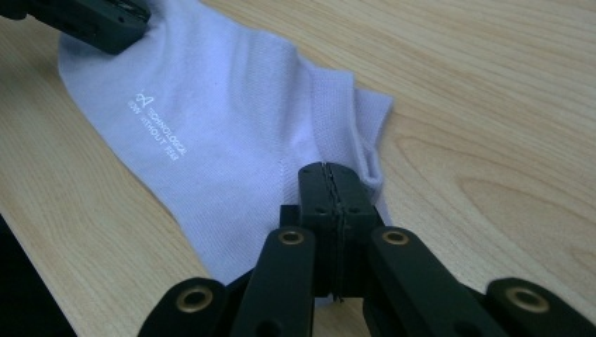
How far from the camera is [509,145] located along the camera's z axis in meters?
0.114

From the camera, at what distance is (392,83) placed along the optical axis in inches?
5.23

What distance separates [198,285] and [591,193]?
5.04 inches

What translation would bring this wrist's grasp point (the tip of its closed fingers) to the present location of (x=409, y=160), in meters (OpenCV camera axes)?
(0.034, -0.009, 0.005)

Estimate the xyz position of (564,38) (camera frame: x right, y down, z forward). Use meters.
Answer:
(0.114, -0.056, 0.130)

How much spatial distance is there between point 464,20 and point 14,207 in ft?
0.723

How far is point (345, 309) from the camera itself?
96 mm

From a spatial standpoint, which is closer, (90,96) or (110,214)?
(110,214)

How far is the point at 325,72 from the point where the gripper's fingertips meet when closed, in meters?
0.048

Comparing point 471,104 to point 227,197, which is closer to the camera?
point 227,197

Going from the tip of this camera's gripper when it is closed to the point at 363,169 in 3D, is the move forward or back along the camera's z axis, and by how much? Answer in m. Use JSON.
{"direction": "back", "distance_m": 0.017}

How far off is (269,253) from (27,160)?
0.148 metres

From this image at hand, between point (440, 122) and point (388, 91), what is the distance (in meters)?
0.025

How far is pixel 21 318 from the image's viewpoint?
4.42 inches

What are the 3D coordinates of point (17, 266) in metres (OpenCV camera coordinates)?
(-0.112, 0.039, 0.122)

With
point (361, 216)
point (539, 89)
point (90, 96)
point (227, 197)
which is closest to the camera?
point (361, 216)

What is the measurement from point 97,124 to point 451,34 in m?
0.171

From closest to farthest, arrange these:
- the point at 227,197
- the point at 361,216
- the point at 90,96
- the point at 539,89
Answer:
the point at 361,216
the point at 227,197
the point at 539,89
the point at 90,96

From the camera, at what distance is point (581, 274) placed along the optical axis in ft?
0.310

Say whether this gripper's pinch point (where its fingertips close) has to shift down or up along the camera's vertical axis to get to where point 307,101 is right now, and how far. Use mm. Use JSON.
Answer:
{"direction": "up", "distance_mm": 33}

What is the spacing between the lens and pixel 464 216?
106 mm

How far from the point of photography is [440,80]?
0.130 meters

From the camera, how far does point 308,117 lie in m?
0.113

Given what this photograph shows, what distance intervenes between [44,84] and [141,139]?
0.264 ft

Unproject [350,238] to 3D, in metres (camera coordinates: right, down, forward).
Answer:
(0.013, 0.017, 0.074)

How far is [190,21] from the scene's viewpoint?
0.497ft

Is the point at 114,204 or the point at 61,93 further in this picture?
the point at 61,93
